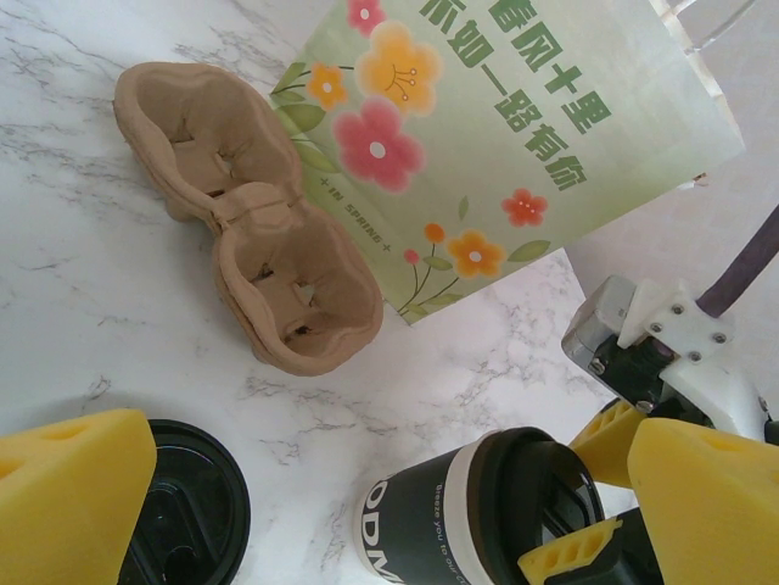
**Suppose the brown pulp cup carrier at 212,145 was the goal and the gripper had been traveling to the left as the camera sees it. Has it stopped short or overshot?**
Stopped short.

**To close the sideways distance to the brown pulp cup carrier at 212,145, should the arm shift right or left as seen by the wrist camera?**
Left.

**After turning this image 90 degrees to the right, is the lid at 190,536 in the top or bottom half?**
Top.

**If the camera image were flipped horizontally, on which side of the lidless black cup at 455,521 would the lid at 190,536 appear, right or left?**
Right.

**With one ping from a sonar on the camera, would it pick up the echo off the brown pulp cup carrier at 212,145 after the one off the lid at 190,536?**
Yes.

